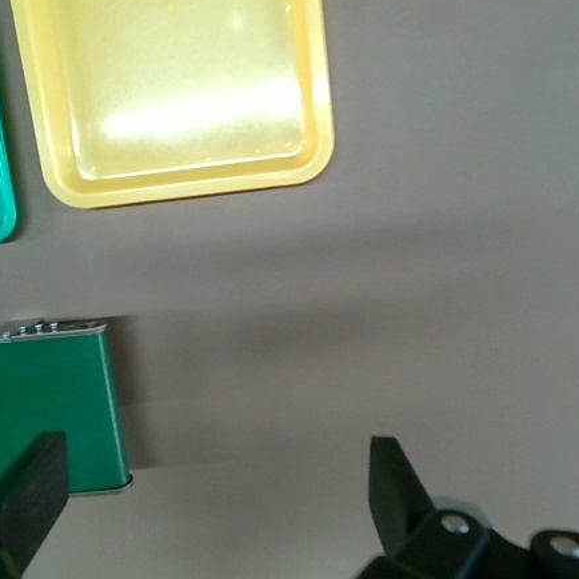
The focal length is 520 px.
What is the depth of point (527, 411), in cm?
52.3
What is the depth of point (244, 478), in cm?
54.4
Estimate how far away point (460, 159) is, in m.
0.482
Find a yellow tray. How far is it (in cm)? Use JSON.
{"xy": [175, 59], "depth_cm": 47.3}
